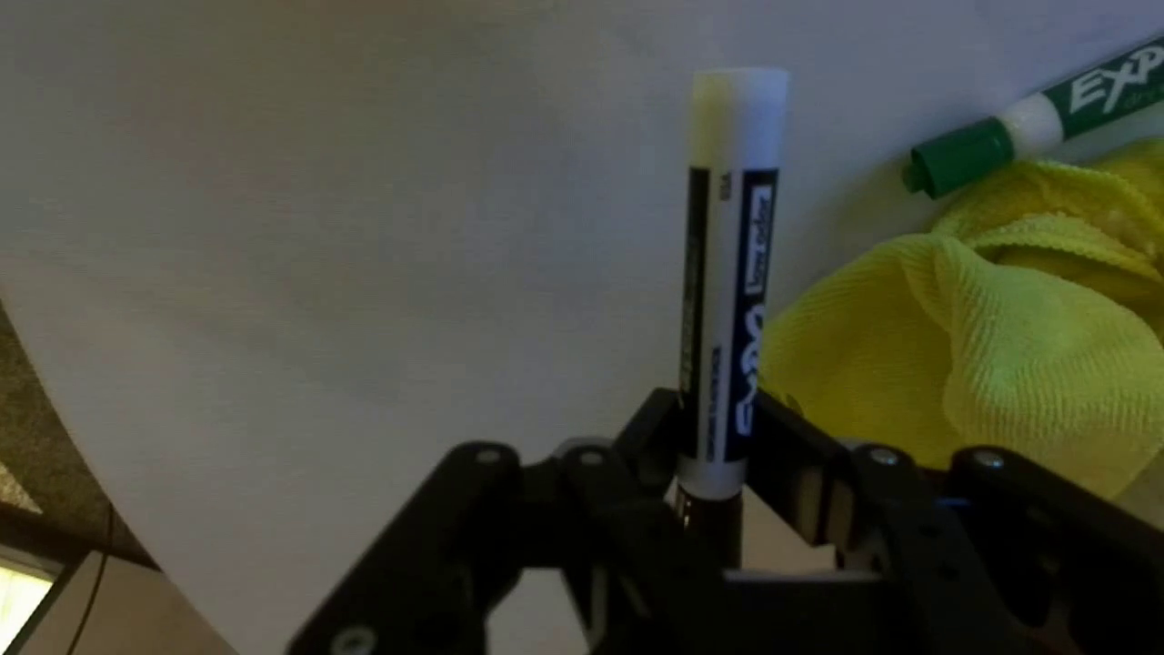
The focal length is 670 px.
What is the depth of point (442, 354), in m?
0.263
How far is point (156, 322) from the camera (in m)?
0.259
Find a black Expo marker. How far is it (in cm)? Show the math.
Pixel: (733, 264)
Opposite edges: (682, 311), (763, 318)
Apparent span = sqrt((763 - 682)**2 + (318 - 311)**2) = 81 px
Real span ~ 1.6 cm
Distance from the camera = focal length * real span / apparent span = 670 * 1.6 / 81 = 13.2 cm
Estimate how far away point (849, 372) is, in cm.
22.3
